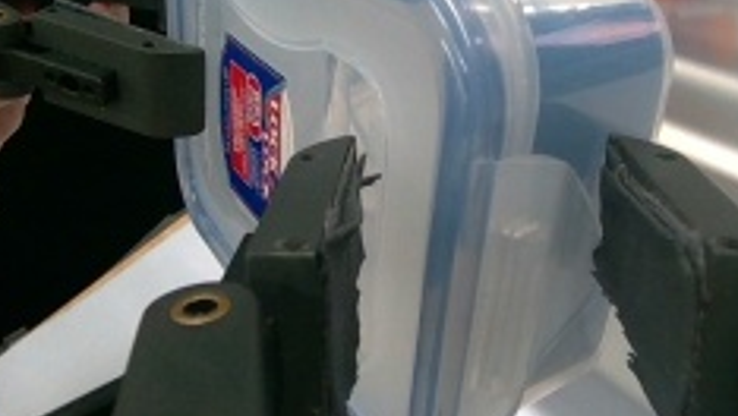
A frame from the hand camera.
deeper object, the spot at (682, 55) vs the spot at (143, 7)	The spot at (143, 7).
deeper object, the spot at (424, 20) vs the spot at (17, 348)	The spot at (17, 348).
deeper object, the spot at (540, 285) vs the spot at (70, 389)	The spot at (70, 389).
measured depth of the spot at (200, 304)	6.7 cm.
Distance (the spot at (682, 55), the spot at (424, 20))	14.1 cm.
